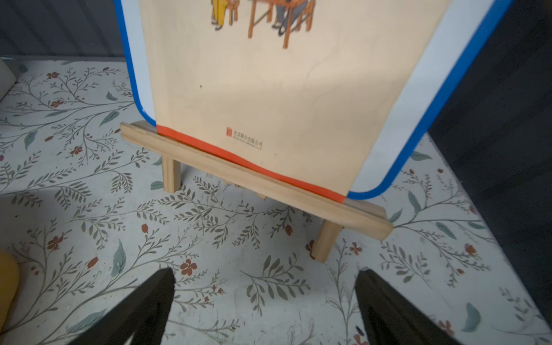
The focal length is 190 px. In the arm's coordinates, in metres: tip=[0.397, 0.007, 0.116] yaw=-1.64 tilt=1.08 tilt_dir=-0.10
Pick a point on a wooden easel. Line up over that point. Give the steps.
Wooden easel: pixel (359, 216)
Spot straight below the gripper: (261, 298)
Offset right in the image ≈ 0.064 m
Offset up in the image ≈ 0.041 m
Image right, in the arm's axes = (cos(yaw), sin(yaw)) = (cos(-1.64), sin(-1.64)) = (-0.069, -0.998)
Image up, in the arm's axes = (-sin(yaw), cos(yaw)) = (0.998, -0.069)
Move = offset right × image right + offset up × image up = 0.064 × (-0.069, -0.998) + 0.041 × (0.998, -0.069) = (0.037, -0.067) m
Target = tip + move = (0.397, 0.007) + (0.037, -0.067) = (0.434, -0.060) m
Distance to move = √(0.037² + (-0.067)²) = 0.077 m
Lined up before moving (within 0.02 m)? 0.077 ≥ 0.02, so no
